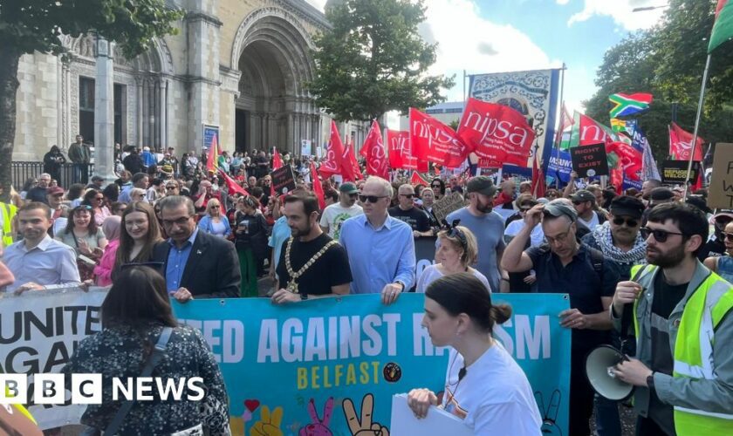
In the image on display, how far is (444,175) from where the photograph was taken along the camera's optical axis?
1827cm

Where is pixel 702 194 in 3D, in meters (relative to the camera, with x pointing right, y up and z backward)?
(5.57, 0.40, -9.43)

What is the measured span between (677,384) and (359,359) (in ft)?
6.59

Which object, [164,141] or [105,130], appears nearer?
[105,130]

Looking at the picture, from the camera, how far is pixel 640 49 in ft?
163

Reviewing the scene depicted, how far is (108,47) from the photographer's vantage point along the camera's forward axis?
15.5 metres

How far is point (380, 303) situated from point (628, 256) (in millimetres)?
1763

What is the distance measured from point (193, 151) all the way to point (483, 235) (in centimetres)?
2033

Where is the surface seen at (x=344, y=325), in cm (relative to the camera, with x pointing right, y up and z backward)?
(-15, -75, -394)

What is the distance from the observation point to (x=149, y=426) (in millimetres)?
2357

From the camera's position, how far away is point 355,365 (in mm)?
3881

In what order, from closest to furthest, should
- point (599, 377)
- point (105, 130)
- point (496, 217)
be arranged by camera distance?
point (599, 377)
point (496, 217)
point (105, 130)

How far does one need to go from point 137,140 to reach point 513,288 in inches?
822

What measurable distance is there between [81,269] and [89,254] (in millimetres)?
180

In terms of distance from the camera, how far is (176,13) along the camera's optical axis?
13297 mm

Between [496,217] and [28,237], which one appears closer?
[28,237]

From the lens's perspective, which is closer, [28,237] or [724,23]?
[28,237]

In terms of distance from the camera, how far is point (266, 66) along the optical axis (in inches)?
1296

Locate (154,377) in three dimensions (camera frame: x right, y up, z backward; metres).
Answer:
(-0.87, -0.65, -2.34)

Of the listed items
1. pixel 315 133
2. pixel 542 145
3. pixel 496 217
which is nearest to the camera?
pixel 496 217

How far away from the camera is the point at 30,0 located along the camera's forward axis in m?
11.0

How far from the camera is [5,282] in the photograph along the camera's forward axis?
3.83m

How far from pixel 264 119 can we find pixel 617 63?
35134 mm
